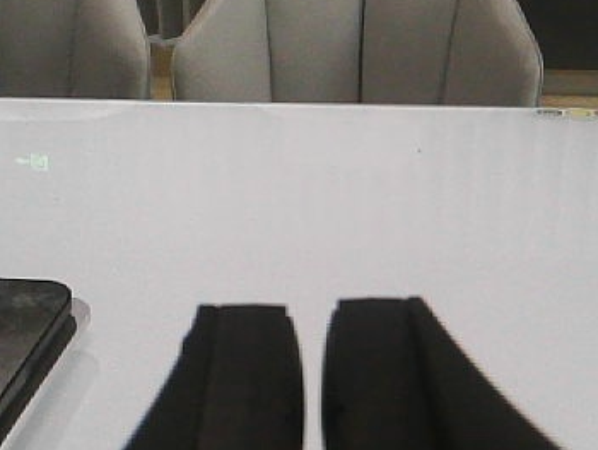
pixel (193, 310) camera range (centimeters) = 52
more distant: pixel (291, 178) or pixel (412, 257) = pixel (291, 178)
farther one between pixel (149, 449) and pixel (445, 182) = pixel (445, 182)
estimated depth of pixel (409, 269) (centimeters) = 56
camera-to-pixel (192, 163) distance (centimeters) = 74
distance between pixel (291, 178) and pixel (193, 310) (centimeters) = 22
